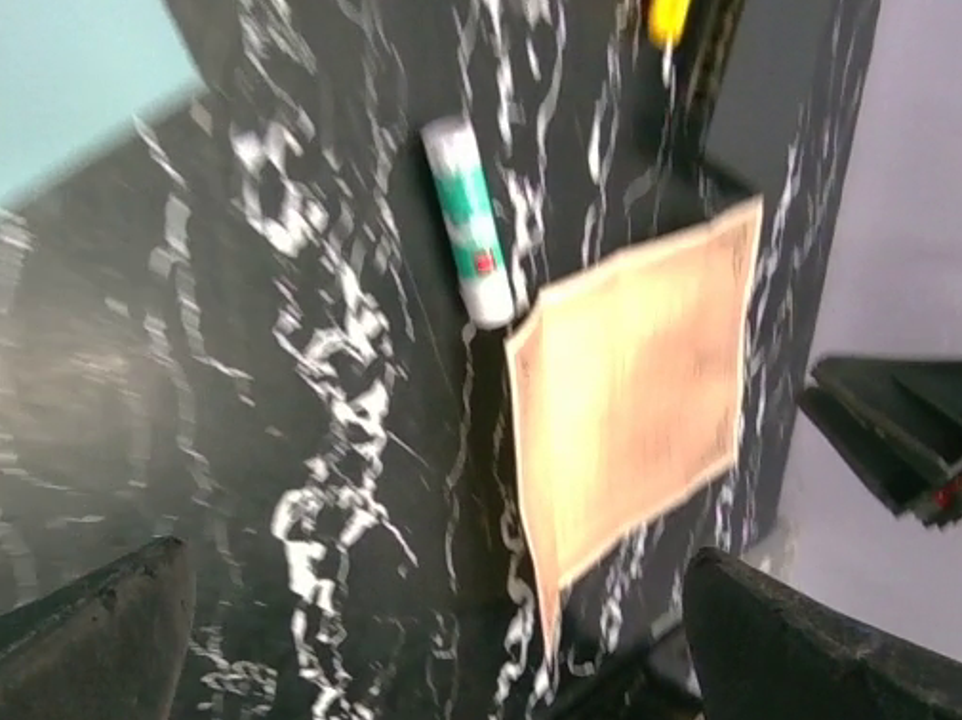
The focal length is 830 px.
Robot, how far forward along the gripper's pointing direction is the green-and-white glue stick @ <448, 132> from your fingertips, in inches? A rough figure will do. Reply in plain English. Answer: Moving straight along its axis, the tool tip reaches the level of the green-and-white glue stick @ <448, 132> after 8 inches.
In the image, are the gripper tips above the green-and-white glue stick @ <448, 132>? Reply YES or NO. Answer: NO.
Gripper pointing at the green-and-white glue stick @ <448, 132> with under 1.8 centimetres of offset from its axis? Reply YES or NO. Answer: NO
